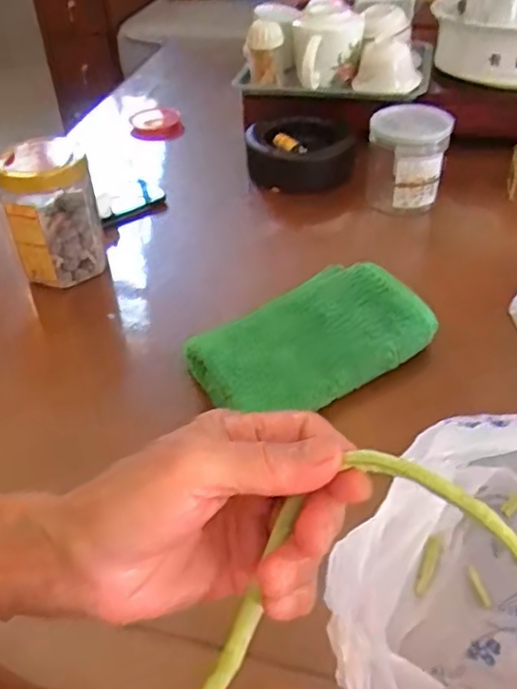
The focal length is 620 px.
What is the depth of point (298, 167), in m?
0.779
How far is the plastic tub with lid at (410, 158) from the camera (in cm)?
71.2
